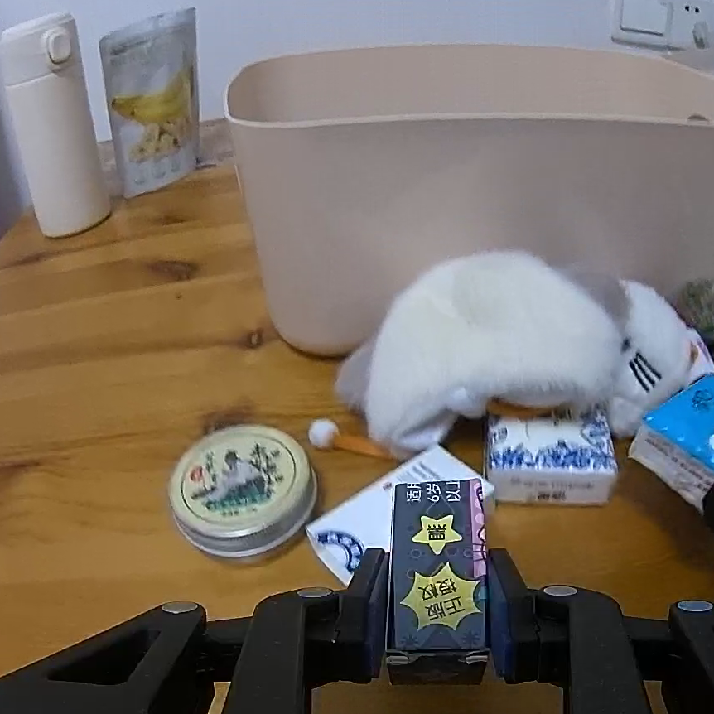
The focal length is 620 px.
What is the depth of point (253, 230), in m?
0.253
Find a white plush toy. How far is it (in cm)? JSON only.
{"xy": [499, 344], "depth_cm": 20.3}
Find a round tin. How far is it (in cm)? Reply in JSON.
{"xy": [240, 486], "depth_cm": 20.8}
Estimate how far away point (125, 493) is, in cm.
23.1
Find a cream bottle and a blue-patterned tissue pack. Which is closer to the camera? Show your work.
Cream bottle: pixel (55, 123), depth ≈ 35.9 cm
Blue-patterned tissue pack: pixel (551, 450), depth ≈ 22.1 cm
Comparison: 22.1 < 35.9
Answer: blue-patterned tissue pack
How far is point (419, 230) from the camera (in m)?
0.244
